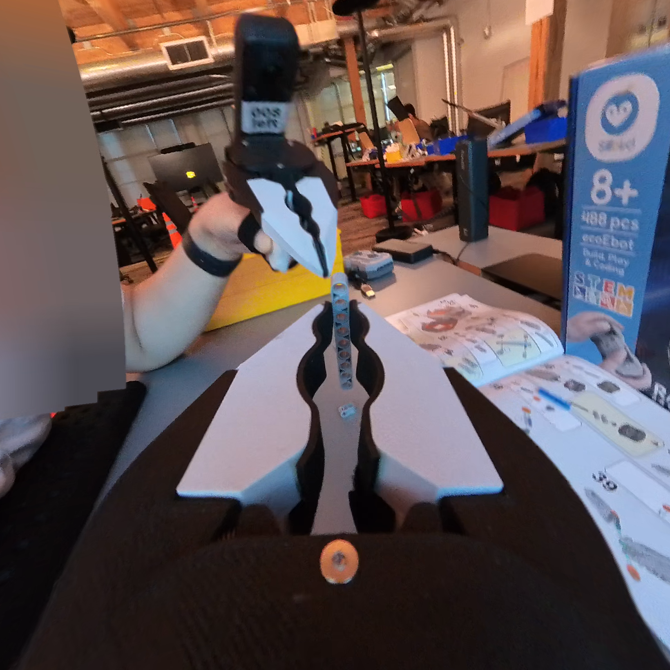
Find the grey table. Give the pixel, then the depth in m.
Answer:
(224,335), 0.542 m

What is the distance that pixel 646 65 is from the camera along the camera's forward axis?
0.17m

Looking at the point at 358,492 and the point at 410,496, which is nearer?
the point at 410,496

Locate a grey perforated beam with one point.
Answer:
(342,344)

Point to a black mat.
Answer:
(38,492)

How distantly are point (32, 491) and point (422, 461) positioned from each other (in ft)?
1.21

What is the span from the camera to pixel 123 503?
0.06 m

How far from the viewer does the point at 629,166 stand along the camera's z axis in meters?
0.19

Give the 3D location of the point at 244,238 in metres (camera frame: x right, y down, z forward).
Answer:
(-0.078, -0.083, 0.285)

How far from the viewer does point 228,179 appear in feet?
0.86

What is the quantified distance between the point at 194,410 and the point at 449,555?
6.4 centimetres

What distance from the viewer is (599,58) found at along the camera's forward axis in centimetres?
456.3

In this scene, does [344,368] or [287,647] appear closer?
[287,647]

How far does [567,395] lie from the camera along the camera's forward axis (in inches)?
10.05

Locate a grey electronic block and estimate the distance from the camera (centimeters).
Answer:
[369, 265], 56.9 centimeters

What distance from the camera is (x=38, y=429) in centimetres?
33.1

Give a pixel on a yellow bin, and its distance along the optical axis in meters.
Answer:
[271,293], 0.553 meters

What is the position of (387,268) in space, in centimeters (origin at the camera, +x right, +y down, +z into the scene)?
(9.4, -11.9, 58.3)

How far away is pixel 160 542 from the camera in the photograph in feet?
0.19

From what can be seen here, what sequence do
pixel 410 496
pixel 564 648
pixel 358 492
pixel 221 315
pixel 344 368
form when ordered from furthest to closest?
pixel 221 315
pixel 358 492
pixel 344 368
pixel 410 496
pixel 564 648

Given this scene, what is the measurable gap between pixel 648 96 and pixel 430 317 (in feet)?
0.91

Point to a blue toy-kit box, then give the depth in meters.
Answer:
[653, 216], 0.186 meters

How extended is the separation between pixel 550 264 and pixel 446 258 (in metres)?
0.17
